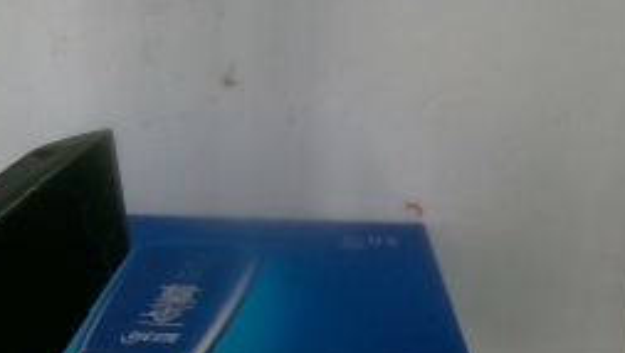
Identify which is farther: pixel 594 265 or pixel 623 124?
pixel 594 265

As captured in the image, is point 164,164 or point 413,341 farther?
point 164,164

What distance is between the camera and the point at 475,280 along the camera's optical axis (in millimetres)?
345

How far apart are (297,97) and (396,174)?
0.076 meters

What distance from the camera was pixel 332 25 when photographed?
0.982ft

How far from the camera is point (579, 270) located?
340 millimetres

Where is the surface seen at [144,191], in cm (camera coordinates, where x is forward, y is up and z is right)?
(33.7, -0.9, -10.3)

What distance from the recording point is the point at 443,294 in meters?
0.251

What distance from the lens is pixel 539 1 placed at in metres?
0.289

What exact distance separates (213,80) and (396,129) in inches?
4.39

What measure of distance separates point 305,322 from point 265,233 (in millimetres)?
95

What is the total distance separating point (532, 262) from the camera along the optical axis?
339 mm

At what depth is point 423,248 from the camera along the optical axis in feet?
0.981

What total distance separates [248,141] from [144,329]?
0.133 metres

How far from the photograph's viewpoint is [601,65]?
29.8 cm

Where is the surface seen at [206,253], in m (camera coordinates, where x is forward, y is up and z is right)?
(0.293, -0.040, -0.056)

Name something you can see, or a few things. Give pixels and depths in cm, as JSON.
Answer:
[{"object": "box", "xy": [287, 309], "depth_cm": 23.8}]

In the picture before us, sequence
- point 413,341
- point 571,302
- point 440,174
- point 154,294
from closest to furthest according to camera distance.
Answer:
point 413,341
point 154,294
point 440,174
point 571,302
